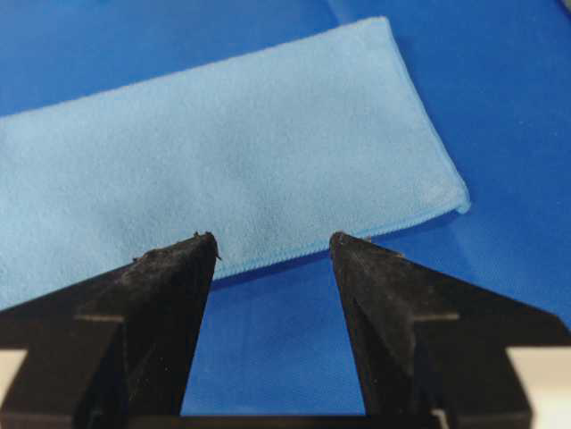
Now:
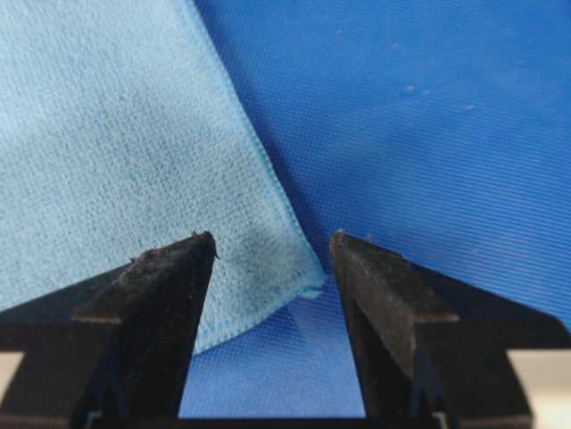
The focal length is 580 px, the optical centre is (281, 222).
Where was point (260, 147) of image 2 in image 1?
[439, 139]
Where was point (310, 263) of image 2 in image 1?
[465, 195]
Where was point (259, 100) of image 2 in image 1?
[438, 120]
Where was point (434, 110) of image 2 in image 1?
[536, 134]
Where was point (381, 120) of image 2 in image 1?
[506, 136]
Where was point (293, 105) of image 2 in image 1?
[457, 124]
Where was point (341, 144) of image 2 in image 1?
[483, 144]
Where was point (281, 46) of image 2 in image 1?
[451, 98]
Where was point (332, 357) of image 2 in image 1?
[476, 245]
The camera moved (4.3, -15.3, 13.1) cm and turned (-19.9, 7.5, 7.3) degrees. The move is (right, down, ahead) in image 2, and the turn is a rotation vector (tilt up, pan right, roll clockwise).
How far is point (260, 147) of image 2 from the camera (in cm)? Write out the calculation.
Match in image 1: (439, 139)
Lens distortion: small
Without the rotation = (439, 139) rotated by (19.9, -7.5, -7.3) degrees = (347, -99)
Shift in y = -99 - 147 = -246 px
Pixels from centre = -99 - 222 = -321 px
Depth = (focal length * move down - pixels from centre * move ahead) / shift = (580 * (-15.3) - (-321) * 13.1) / (-246) = (-8874 - (-4205.1)) / (-246) = -4668.9 / (-246) = 19.0 cm
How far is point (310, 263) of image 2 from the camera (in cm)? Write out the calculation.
Match in image 1: (465, 195)
Lens distortion: small
Without the rotation = (465, 195) rotated by (19.9, -7.5, -7.3) degrees = (377, -35)
Shift in y = -35 - 263 = -298 px
Pixels from centre = -35 - 222 = -257 px
Depth = (focal length * move down - pixels from centre * move ahead) / shift = (580 * (-15.3) - (-257) * 13.1) / (-298) = (-8874 - (-3366.7)) / (-298) = -5507.3 / (-298) = 18.5 cm
